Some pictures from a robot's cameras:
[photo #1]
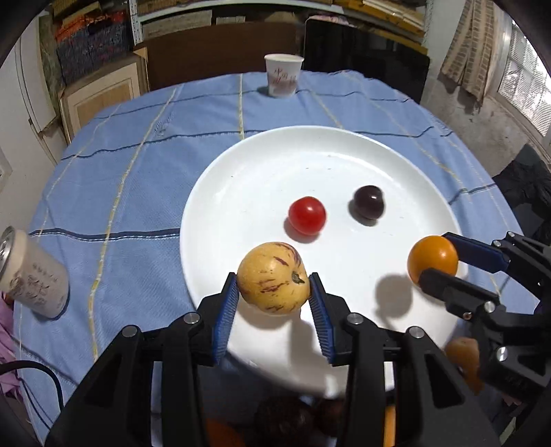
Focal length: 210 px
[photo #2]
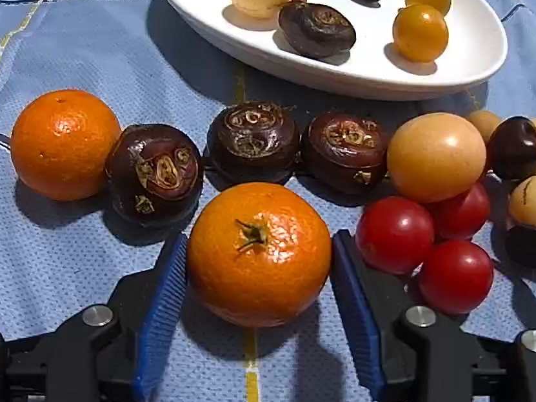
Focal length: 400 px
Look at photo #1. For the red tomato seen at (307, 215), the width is 3.1 centimetres.
